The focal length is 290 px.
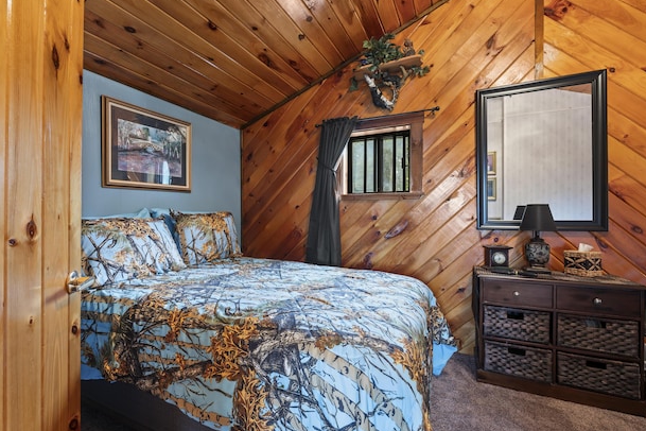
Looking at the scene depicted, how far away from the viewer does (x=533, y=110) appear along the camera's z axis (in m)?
2.30

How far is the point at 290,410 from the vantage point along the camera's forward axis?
94 centimetres

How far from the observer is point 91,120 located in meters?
2.20

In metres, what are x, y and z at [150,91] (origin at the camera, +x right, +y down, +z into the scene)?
(-1.55, -1.10, 2.57)

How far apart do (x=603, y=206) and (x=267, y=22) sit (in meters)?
2.80

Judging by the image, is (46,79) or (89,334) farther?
(89,334)

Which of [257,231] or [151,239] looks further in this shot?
[257,231]

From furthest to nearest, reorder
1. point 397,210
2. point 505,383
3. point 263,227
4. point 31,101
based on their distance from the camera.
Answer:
point 263,227, point 397,210, point 505,383, point 31,101

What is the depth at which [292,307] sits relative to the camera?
4.15ft

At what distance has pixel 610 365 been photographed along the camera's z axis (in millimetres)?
1740

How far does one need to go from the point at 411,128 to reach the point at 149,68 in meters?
2.28

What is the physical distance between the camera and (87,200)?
217 centimetres

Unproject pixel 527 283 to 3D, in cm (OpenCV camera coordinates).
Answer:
(135, 45, 192)

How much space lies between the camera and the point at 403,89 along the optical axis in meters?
2.72

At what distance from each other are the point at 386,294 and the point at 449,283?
1.25m

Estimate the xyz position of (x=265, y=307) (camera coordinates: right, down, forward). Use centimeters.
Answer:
(-25, 41, 127)

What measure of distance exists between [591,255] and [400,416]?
1953 millimetres

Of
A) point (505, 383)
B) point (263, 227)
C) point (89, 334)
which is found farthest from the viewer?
point (263, 227)

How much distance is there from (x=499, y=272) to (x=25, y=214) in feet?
8.01

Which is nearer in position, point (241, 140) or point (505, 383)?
point (505, 383)

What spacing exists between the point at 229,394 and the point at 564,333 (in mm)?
2029

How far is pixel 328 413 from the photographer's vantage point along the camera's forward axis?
0.90 metres

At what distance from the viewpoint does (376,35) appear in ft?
9.10
